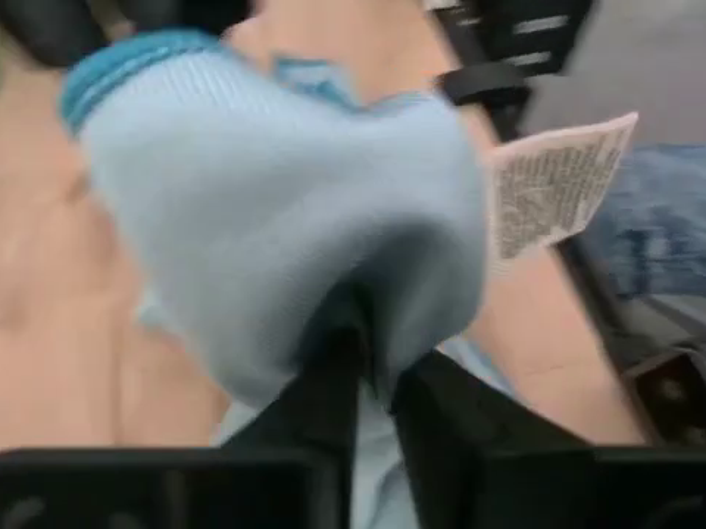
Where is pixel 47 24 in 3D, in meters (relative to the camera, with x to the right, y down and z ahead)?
(-0.070, -0.055, 0.106)

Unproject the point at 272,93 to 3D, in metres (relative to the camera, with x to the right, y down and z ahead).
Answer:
(-0.015, -0.031, 0.087)

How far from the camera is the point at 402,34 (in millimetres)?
348

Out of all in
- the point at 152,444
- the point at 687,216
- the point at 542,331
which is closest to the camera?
the point at 152,444

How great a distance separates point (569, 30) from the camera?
526 millimetres

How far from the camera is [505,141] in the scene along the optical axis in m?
0.295

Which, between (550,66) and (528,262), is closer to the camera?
(528,262)

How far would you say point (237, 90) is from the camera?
0.085 meters

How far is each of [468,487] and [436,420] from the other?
0.012 m

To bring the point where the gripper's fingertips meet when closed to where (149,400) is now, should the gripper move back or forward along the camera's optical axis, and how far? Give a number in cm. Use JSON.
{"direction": "forward", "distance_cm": 11.0}

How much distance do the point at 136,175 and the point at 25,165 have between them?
0.900ft

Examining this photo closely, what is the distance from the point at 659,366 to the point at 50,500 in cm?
21.5

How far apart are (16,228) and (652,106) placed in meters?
1.592

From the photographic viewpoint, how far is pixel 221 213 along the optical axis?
0.282ft

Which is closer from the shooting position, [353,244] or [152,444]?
[353,244]

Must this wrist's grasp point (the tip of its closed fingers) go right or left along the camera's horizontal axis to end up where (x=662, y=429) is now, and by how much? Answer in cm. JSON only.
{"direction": "right", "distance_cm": 12.1}

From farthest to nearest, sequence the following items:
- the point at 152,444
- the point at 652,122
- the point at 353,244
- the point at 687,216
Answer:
the point at 652,122, the point at 687,216, the point at 152,444, the point at 353,244

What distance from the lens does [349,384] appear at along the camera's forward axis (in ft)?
0.253

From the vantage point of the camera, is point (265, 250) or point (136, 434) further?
point (136, 434)

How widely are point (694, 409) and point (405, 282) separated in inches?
6.01

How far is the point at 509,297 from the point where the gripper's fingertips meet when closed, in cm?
15.2

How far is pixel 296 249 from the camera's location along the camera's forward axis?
0.087m

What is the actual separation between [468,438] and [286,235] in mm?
46

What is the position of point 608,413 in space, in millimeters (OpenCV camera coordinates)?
(113, 66, 214)

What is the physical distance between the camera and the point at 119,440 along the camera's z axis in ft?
0.691

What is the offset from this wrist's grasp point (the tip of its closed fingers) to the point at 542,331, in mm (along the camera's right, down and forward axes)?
(86, 12, 124)

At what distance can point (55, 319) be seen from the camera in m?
0.240
